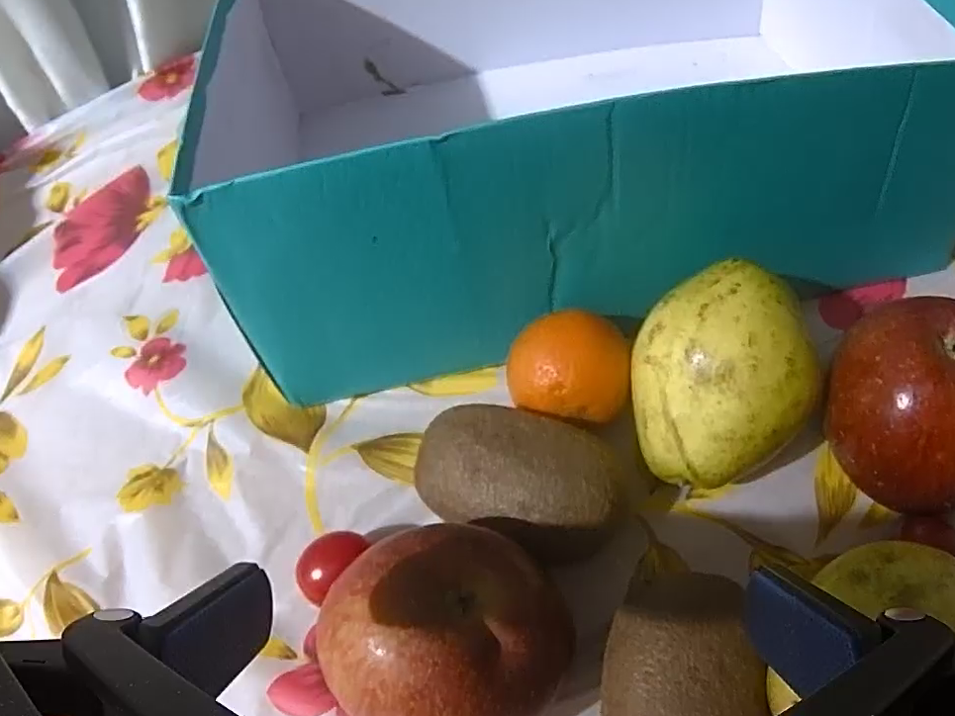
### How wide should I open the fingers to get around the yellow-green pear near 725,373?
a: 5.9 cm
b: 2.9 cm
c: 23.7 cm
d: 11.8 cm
a

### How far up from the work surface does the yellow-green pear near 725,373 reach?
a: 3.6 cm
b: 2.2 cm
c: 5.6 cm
c

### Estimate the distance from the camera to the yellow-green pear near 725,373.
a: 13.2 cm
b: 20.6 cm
b

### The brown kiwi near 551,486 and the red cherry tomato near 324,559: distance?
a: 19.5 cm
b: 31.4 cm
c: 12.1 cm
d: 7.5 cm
d

